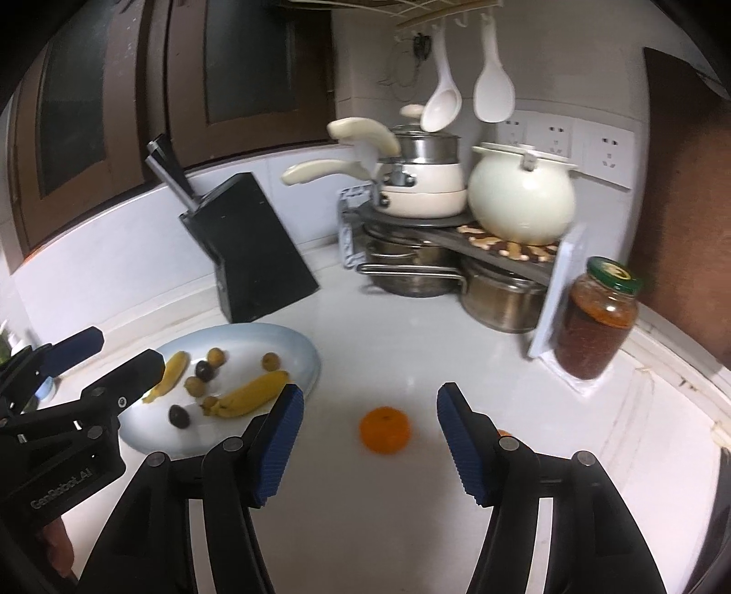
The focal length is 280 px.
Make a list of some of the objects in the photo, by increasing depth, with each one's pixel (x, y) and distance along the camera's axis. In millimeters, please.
1. orange tangerine: [386, 430], 234 mm
2. glass jar: [602, 310], 238 mm
3. light blue oval plate: [146, 428], 247 mm
4. dark olive fruit: [178, 417], 252 mm
5. white ladle: [494, 92], 272 mm
6. yellow banana: [249, 396], 279 mm
7. cream ceramic pot: [519, 193], 283 mm
8. small round brown fruit: [195, 387], 290 mm
9. dark olive fruit: [204, 371], 313 mm
10. white ladle: [445, 104], 326 mm
11. small round brown fruit: [270, 361], 330 mm
12. small round brown fruit: [215, 357], 336 mm
13. stainless steel pot: [417, 145], 360 mm
14. stainless steel pot: [500, 299], 363 mm
15. black knife block: [260, 271], 407 mm
16. stainless steel pot: [398, 263], 435 mm

